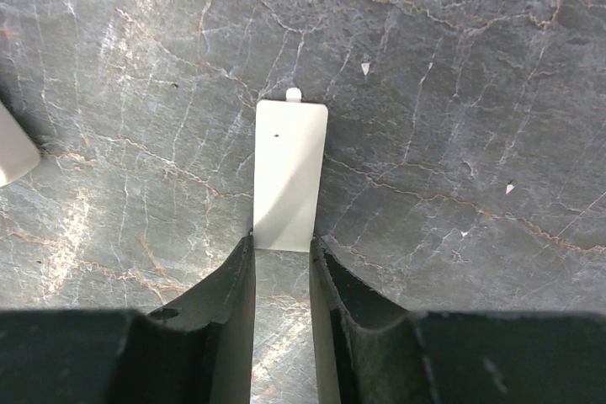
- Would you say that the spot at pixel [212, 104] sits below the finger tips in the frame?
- no
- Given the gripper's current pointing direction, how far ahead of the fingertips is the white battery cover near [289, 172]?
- 0.01 metres
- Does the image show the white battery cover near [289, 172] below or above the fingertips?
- above
